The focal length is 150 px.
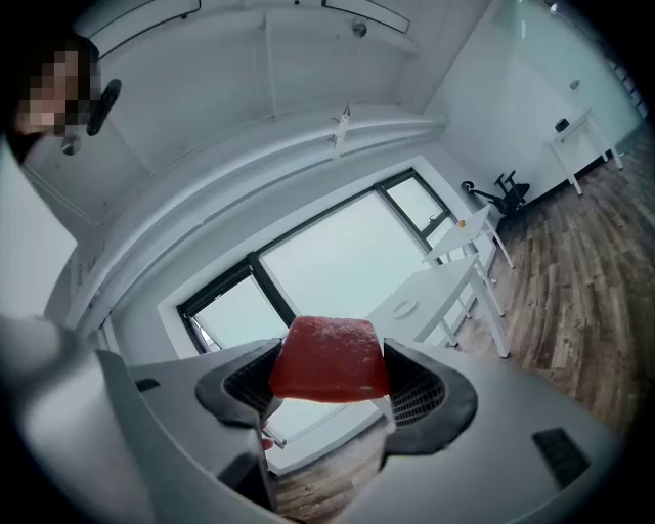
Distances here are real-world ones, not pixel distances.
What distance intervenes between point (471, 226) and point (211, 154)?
6.554 ft

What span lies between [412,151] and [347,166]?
1.214 m

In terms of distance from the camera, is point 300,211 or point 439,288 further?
point 300,211

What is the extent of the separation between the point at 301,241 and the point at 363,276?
732mm

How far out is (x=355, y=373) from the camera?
0.077 m

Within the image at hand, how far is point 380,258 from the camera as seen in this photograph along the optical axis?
162.7 centimetres

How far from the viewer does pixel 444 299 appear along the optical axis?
0.553 metres

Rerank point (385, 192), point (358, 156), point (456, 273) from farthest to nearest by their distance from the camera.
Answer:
point (385, 192), point (358, 156), point (456, 273)

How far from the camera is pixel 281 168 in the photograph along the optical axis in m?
1.000

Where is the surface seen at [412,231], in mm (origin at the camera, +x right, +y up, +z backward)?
(1004, 371, -1705)

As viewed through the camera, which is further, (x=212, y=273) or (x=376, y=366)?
(x=212, y=273)

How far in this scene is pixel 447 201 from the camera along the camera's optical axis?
1880 mm

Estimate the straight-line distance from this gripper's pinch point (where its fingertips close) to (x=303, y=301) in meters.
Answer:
1.342

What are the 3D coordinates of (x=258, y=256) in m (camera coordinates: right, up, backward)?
(-0.672, 0.060, -1.389)

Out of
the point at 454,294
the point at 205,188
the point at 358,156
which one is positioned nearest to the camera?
the point at 454,294

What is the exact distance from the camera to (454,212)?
6.146ft

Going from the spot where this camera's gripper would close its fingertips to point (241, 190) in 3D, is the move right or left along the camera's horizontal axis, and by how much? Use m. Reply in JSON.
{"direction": "left", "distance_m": 0.600}

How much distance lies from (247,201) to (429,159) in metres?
2.515

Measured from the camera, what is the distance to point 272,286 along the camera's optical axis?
1.298 meters

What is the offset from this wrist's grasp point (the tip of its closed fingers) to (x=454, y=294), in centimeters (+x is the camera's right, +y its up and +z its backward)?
(54.6, -8.3, -44.4)

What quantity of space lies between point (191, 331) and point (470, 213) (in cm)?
358.1

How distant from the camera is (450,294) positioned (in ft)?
1.789

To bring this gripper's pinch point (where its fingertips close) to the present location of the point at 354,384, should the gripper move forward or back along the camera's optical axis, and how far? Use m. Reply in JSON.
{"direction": "back", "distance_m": 0.036}

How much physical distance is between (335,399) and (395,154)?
93.51 inches

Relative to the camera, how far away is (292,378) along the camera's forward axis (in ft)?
0.245

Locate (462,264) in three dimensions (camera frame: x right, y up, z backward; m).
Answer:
(0.704, -0.010, -0.672)

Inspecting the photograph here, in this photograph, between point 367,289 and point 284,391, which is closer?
point 284,391
